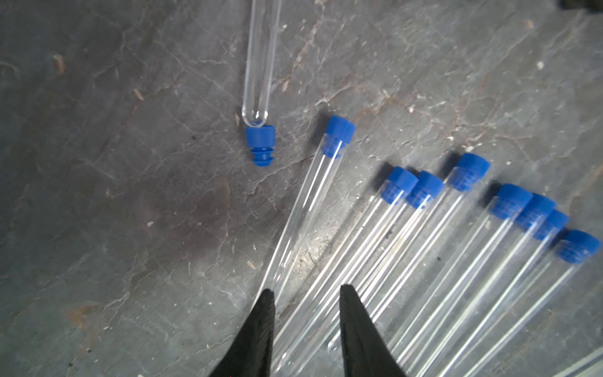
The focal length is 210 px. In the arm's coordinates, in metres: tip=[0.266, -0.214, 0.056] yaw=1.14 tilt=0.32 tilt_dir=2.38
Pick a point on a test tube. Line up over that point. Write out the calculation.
Test tube: at (336, 140)
Going straight down, the gripper lands at: (296, 252)
Offset right in the image ≈ 0.021 m
Offset up in the image ≈ 0.068 m
Image right, in the arm's axes = (cos(yaw), sin(yaw)) = (cos(1.14), sin(1.14)) = (0.418, 0.909)
Image up, in the arm's axes = (-sin(yaw), cos(yaw)) = (-0.909, 0.418)
Move = offset right × image right + offset up × image up = 0.021 × (0.418, 0.909) + 0.068 × (-0.909, 0.418) = (-0.053, 0.048) m
Target = tip + move = (0.266, -0.214) + (-0.053, 0.048) = (0.213, -0.166) m
Length of the move = √((-0.053)² + 0.048²) = 0.072 m
Lined up to begin with (within 0.02 m)? 0.072 ≥ 0.02, so no
